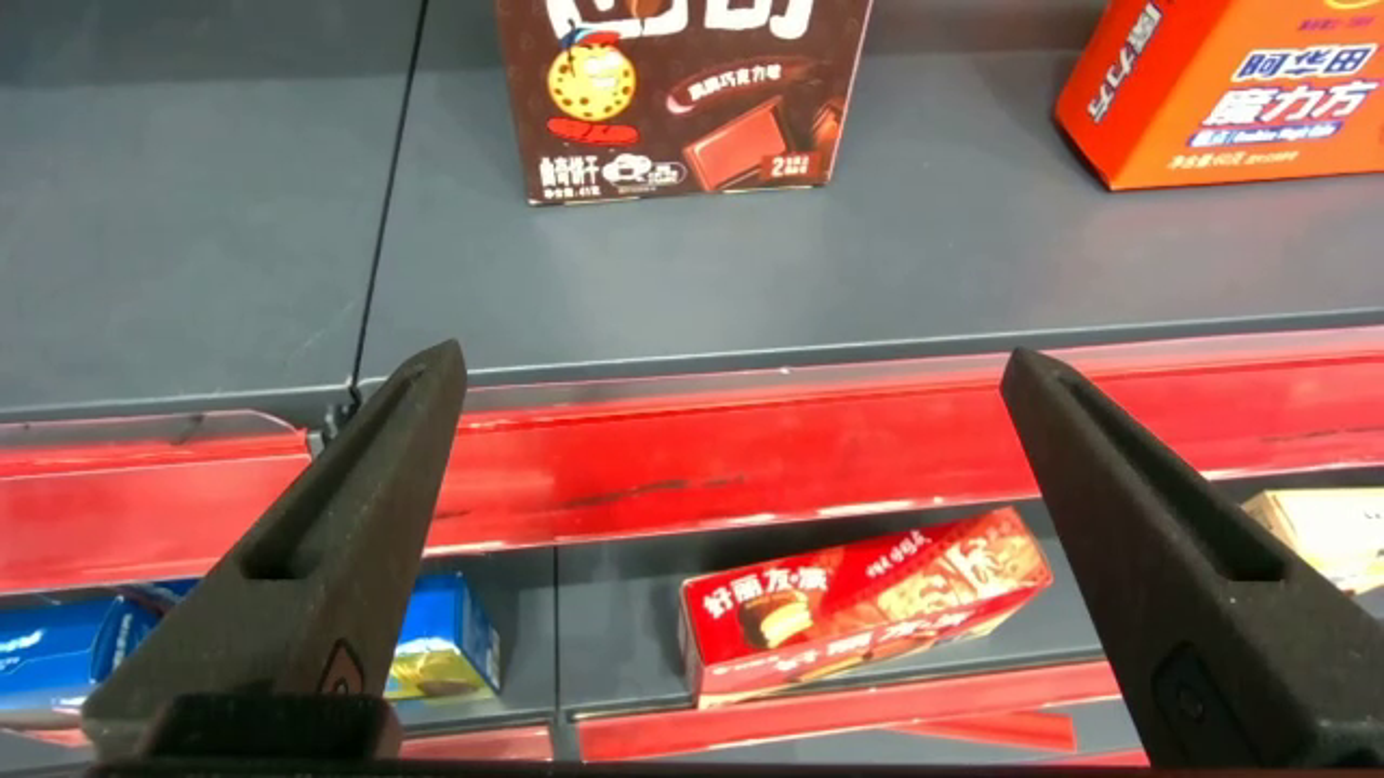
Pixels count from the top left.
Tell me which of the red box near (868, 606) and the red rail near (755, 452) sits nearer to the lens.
red rail
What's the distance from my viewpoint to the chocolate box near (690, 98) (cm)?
18.4
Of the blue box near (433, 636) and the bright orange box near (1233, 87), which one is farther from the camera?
blue box
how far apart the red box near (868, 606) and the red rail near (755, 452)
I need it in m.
0.310
